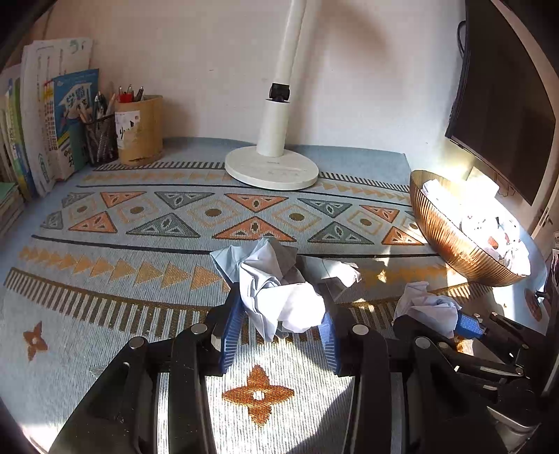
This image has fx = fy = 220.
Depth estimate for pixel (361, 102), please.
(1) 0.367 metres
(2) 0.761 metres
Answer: 1
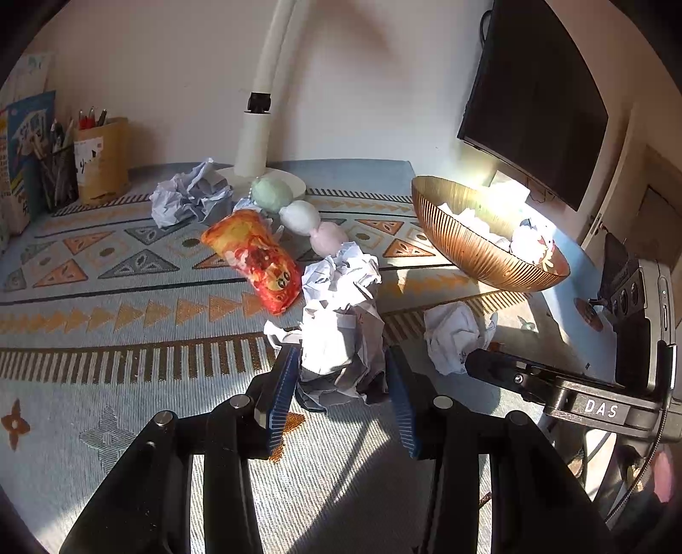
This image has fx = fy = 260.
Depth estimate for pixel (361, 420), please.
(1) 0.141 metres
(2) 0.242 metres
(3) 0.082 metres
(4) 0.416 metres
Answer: 1
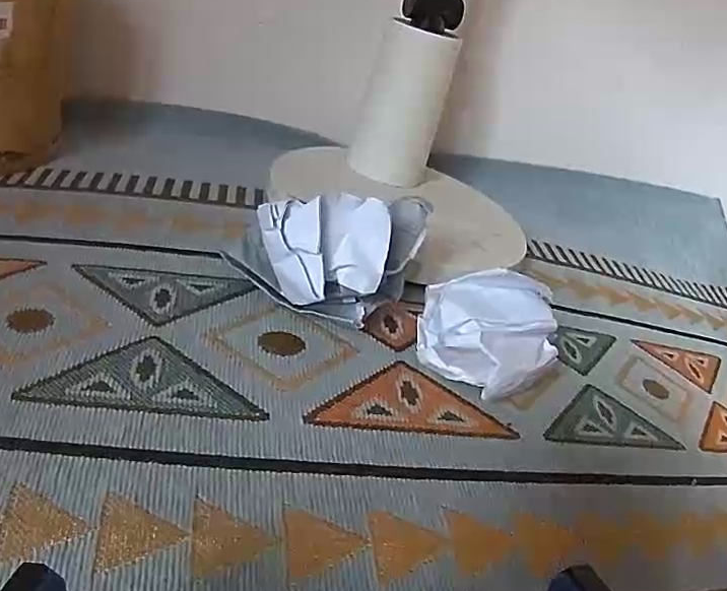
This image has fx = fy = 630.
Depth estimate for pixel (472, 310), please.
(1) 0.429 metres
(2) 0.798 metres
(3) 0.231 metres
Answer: 3
